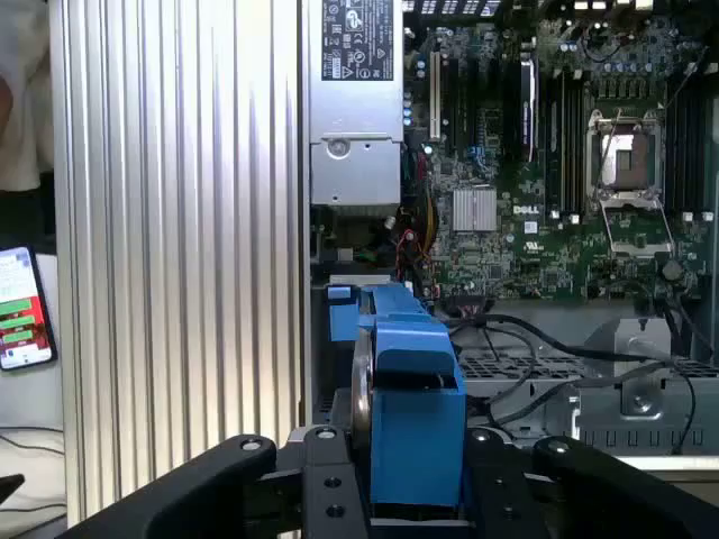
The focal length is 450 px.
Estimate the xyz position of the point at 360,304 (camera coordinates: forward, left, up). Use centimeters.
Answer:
(32.2, 0.0, -2.2)

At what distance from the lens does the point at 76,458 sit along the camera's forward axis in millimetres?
491

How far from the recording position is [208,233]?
1.577ft

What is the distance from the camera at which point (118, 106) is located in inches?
18.50

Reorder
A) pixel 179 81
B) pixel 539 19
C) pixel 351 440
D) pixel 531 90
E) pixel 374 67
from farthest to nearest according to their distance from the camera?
pixel 179 81 → pixel 539 19 → pixel 531 90 → pixel 374 67 → pixel 351 440

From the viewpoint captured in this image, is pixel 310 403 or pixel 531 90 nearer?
pixel 310 403

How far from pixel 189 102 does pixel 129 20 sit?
10.5cm

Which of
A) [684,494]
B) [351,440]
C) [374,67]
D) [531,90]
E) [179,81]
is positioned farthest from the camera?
[179,81]

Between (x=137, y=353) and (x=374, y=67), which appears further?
(x=137, y=353)

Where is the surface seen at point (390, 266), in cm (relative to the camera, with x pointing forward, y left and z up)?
(40.4, -2.7, 0.8)

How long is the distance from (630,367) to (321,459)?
36.7 centimetres

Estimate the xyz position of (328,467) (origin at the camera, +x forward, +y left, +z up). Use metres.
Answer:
(0.098, 0.007, -0.043)

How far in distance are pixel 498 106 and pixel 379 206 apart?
0.217m

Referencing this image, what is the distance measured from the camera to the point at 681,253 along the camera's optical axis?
454mm

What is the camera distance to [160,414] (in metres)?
0.492

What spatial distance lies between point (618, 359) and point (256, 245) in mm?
365

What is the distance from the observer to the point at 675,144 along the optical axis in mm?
448

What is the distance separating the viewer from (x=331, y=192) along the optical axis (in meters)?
0.312

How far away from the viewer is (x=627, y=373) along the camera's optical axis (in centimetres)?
34.9

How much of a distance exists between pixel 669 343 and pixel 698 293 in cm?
12.3

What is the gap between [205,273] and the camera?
19.06 inches

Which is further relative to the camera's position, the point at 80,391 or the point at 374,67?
the point at 80,391

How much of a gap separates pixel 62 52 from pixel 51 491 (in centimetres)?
54.6
